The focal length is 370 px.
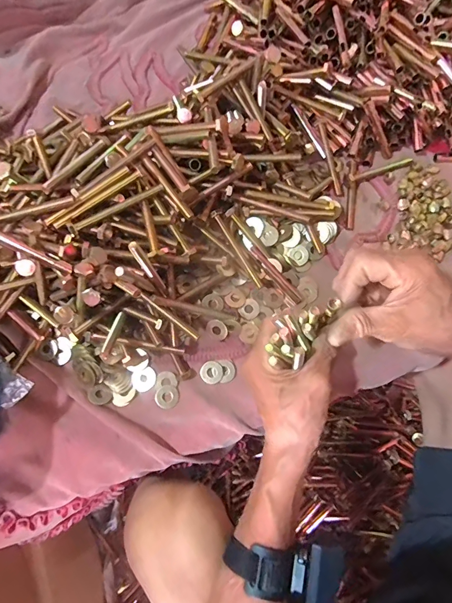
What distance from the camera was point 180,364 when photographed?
0.403 metres

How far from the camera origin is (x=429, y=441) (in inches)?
20.97

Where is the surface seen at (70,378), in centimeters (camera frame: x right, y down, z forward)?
(-16.8, 8.3, 40.1)

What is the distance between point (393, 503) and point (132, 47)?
2.784 ft

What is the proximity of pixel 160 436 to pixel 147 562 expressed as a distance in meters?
0.109

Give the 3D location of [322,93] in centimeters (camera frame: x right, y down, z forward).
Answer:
(13.0, -28.0, 49.8)

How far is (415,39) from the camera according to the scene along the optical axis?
44.4 cm

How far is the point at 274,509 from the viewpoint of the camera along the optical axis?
1.030ft

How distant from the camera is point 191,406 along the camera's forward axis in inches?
15.57

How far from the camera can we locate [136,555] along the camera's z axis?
13.55 inches

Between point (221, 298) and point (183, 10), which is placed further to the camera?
point (183, 10)

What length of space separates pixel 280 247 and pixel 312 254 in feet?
0.128

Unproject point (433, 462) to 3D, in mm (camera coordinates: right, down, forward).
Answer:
(292, 226, 520)

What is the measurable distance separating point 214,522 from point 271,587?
8.0cm

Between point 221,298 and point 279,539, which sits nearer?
point 279,539

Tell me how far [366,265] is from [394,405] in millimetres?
611

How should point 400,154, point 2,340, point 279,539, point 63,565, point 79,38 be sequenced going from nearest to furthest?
point 279,539, point 2,340, point 400,154, point 79,38, point 63,565

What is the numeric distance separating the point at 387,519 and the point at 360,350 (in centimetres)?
40.3

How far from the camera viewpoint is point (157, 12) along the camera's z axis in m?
0.578

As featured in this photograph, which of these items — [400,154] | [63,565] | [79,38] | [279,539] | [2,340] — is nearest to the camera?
[279,539]

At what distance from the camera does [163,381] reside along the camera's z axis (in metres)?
0.404

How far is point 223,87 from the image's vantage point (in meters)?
0.433

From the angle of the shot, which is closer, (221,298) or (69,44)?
(221,298)
